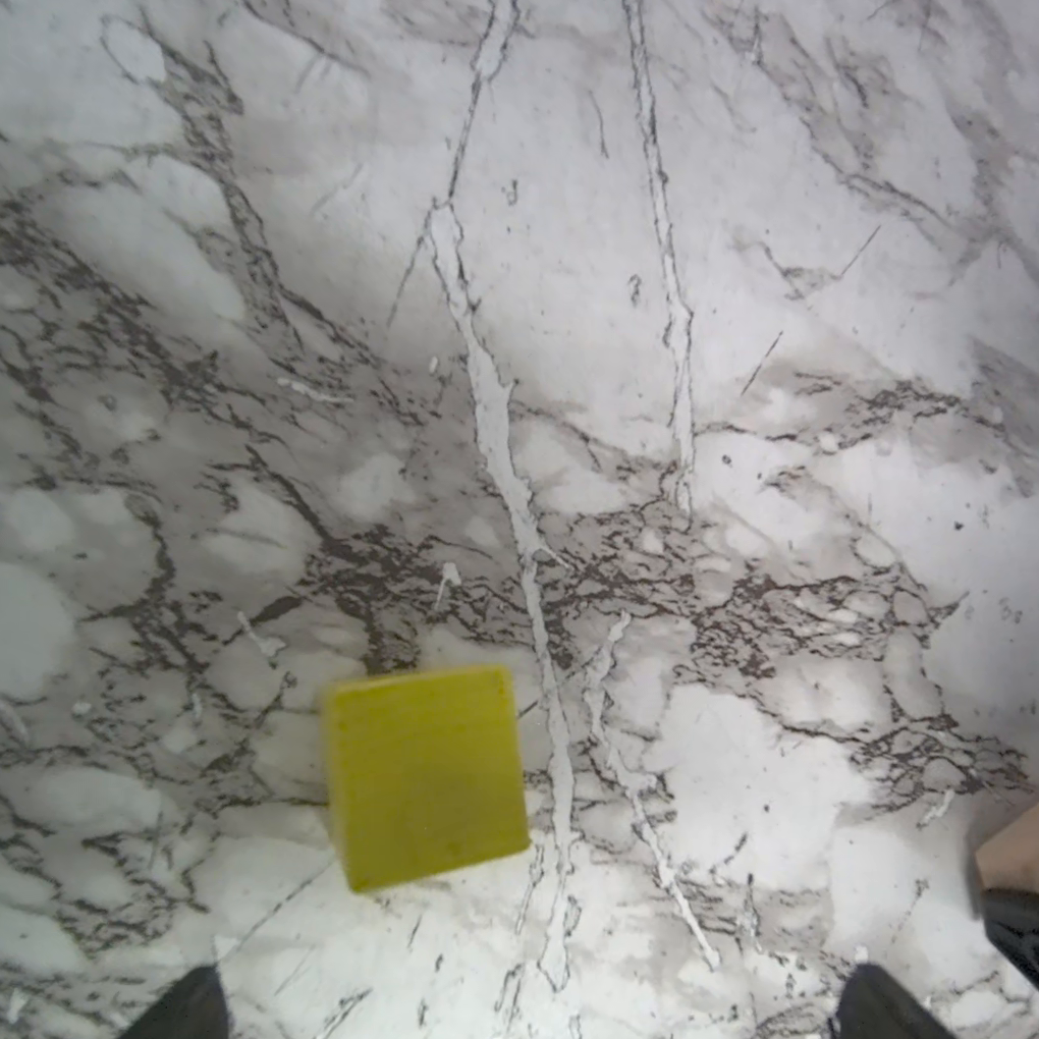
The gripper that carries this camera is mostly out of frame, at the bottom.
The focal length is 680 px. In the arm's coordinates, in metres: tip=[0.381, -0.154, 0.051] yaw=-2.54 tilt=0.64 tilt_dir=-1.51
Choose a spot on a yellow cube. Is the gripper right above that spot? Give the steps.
Yellow cube: at (421, 735)
Where the gripper would land: (437, 906)
Offset right in the picture ≈ -0.010 m
Offset up in the picture ≈ 0.033 m
Picture right, in the arm's axes = (cos(yaw), sin(yaw)) = (cos(-2.54), sin(-2.54)) = (-0.824, -0.566)
Picture up, in the arm's axes = (-sin(yaw), cos(yaw)) = (0.566, -0.824)
Move = offset right · picture right + offset up · picture up = -0.010 · (-0.824, -0.566) + 0.033 · (0.566, -0.824) = (0.027, -0.022) m
Goal = tip + move = (0.381, -0.154) + (0.027, -0.022) = (0.408, -0.176) m
Distance to move = √(0.027² + (-0.022)²) = 0.035 m
Lined up (within 0.02 m)? 0.035 ≥ 0.02, so no
